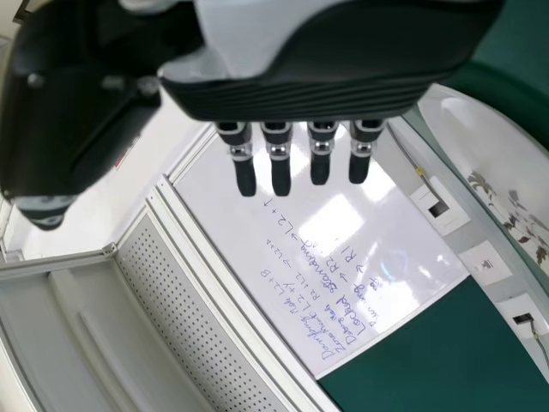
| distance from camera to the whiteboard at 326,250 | 80 cm |
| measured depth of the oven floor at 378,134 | oven floor not visible |
